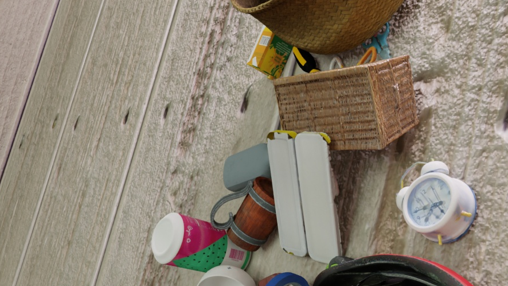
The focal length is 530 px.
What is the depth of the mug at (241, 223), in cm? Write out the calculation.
Opposite edges: (254, 178), (254, 251)
Actual span ≈ 12.6 cm
Span in pixels = 251 − 178 = 73 px
Depth = focal length × actual span / span in pixels = 530 × 12.6 / 73 = 91.5 cm
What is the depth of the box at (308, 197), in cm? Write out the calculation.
Opposite edges: (301, 132), (317, 261)
Actual span ≈ 20.1 cm
Span in pixels = √((317 − 301)² + (261 − 132)²) = 130 px
Depth = focal length × actual span / span in pixels = 530 × 20.1 / 130 = 81.9 cm
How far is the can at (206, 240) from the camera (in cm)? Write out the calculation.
Opposite edges: (151, 235), (251, 255)
Actual span ≈ 18.0 cm
Span in pixels = √((251 − 151)² + (255 − 235)²) = 102 px
Depth = focal length × actual span / span in pixels = 530 × 18.0 / 102 = 93.5 cm
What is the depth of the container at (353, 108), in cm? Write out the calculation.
Opposite edges: (280, 123), (415, 98)
Actual span ≈ 20.5 cm
Span in pixels = √((415 − 280)² + (123 − 98)²) = 137 px
Depth = focal length × actual span / span in pixels = 530 × 20.5 / 137 = 79.3 cm
